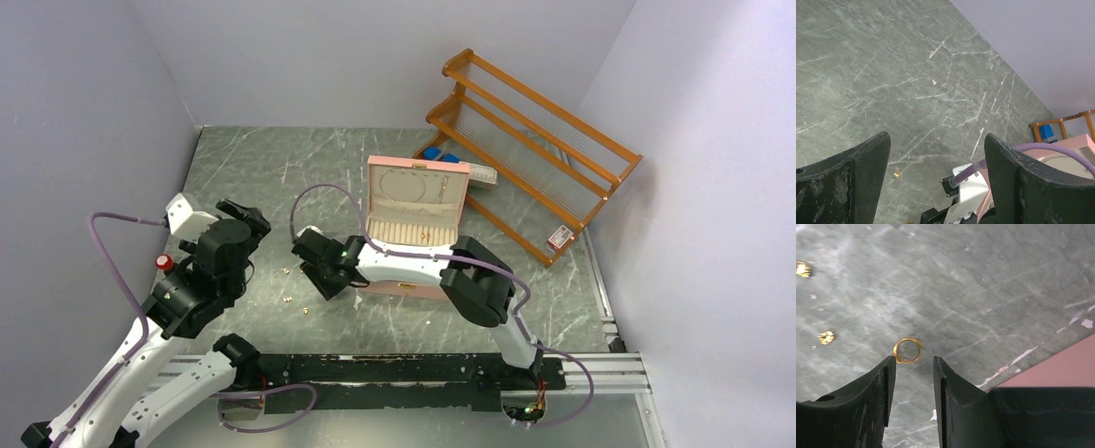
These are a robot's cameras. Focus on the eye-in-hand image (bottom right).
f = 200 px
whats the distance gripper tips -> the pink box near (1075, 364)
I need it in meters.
The fingertips are 0.13 meters from the pink box near (1075, 364).
